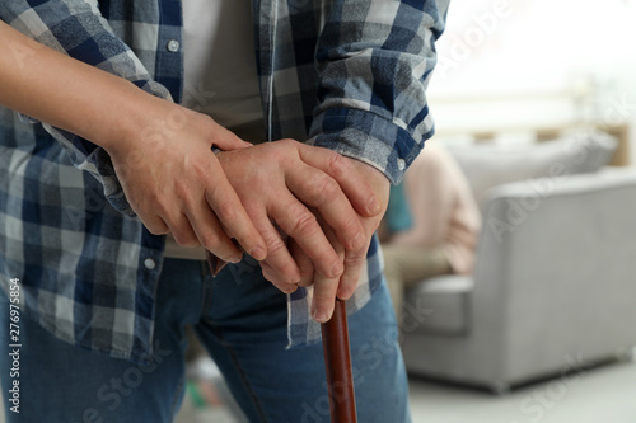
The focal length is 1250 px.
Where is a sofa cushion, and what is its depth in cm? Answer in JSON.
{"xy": [532, 160], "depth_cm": 407.2}
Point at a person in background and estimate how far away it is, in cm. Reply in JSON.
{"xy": [429, 224], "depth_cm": 391.0}
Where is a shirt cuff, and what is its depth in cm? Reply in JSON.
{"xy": [368, 140], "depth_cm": 123.1}
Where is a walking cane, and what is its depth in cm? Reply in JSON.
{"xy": [331, 357], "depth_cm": 122.4}
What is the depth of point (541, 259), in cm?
354.1
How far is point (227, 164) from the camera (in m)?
1.179
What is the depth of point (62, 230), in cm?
135.7
